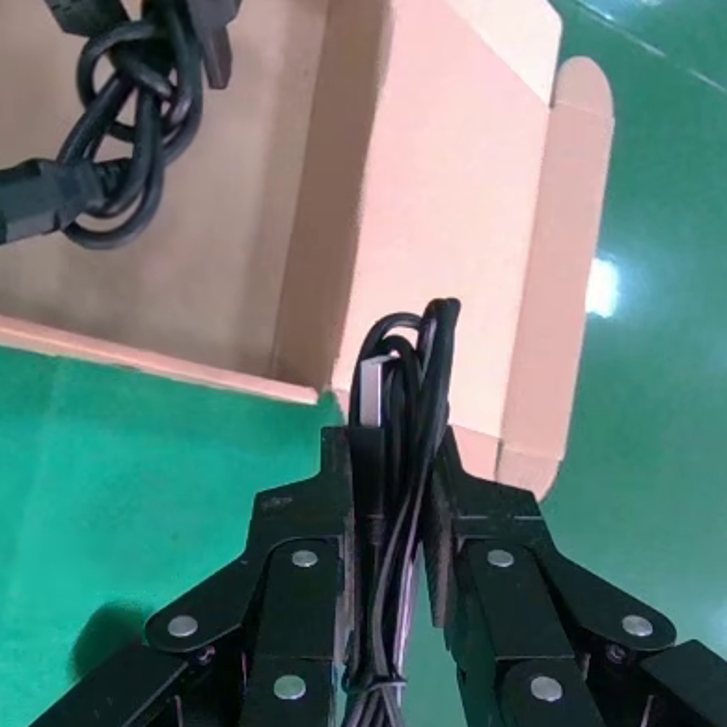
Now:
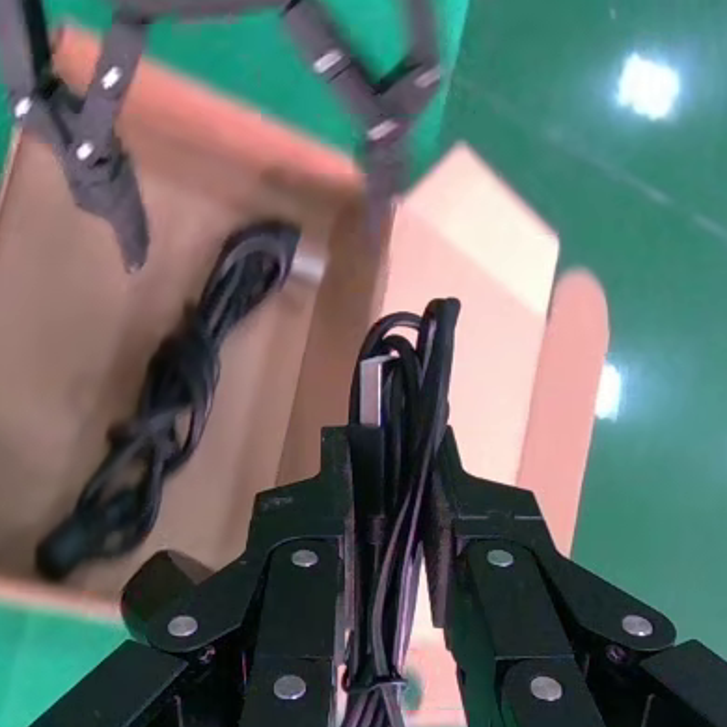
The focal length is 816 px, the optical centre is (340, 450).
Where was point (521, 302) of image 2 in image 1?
[524, 82]
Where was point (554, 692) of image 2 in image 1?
on the gripper
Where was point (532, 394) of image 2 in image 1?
[539, 188]
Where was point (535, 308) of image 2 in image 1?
[539, 94]
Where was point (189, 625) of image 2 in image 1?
on the gripper
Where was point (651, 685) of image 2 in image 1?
on the gripper
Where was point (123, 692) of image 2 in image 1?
on the gripper
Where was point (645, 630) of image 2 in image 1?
on the gripper
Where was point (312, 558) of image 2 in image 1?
on the gripper
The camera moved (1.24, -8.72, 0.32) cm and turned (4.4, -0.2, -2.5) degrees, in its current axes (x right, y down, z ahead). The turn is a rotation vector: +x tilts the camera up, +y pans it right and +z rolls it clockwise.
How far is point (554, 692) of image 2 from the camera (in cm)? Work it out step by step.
Same point in image 1: it moves with the camera, so can't triangulate
Depth ≈ 8.9 cm
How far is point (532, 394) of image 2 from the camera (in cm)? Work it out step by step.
Same point in image 1: (539, 188)
Lens distortion: small
With the camera's turn undone = (539, 188) rotated by (-4.4, 0.2, 2.5) degrees = (548, 264)
Shift in y = 264 - 394 = -130 px
Pixels from centre = 264 - 450 = -186 px
Depth = (focal length · move down - pixels from centre · move ahead) / shift = (816 · (-8.72) - (-186) · 0.32) / (-130) = (-7115.52 - (-59.52)) / (-130) = -7056 / (-130) = 54.3 cm
